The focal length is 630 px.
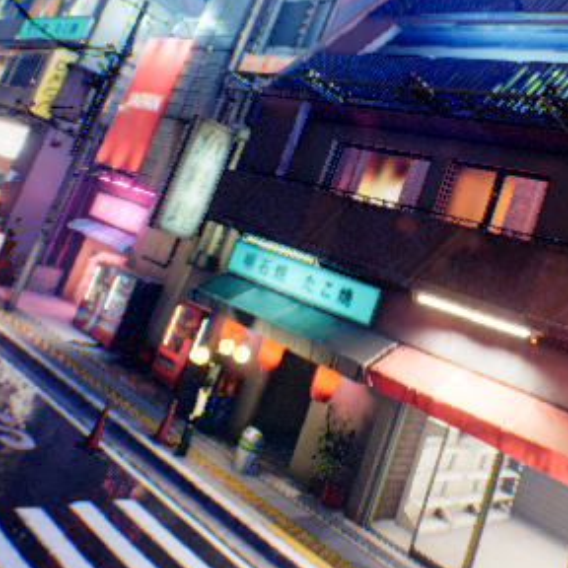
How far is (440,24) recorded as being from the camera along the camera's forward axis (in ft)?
44.5

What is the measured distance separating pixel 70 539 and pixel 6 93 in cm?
2229

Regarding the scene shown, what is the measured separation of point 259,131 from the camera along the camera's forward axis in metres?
14.1

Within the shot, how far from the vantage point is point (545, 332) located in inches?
341

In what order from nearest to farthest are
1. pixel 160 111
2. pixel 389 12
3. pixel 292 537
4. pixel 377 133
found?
1. pixel 292 537
2. pixel 377 133
3. pixel 389 12
4. pixel 160 111

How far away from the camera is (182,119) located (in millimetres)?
20481

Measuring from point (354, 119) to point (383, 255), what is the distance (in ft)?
13.1

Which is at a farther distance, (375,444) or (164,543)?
(375,444)

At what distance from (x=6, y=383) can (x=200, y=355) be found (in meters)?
4.53

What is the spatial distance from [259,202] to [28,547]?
7097mm

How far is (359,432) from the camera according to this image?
41.4 ft

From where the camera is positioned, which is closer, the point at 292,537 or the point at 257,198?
the point at 292,537

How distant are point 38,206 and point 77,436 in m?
13.4

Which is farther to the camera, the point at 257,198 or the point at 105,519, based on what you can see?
the point at 257,198

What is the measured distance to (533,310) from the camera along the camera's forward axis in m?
8.83

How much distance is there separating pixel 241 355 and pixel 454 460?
200 inches

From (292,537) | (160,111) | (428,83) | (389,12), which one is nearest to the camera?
(292,537)

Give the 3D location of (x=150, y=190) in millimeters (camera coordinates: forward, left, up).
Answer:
(20783, 4071, 3120)

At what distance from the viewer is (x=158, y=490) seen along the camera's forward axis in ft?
37.3

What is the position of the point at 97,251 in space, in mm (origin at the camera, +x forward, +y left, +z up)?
(24621, 6575, 1415)

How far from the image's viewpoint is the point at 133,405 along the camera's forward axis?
14.7 meters

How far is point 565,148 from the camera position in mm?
9954

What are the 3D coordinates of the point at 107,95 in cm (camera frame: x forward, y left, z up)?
(1950, 520, 580)
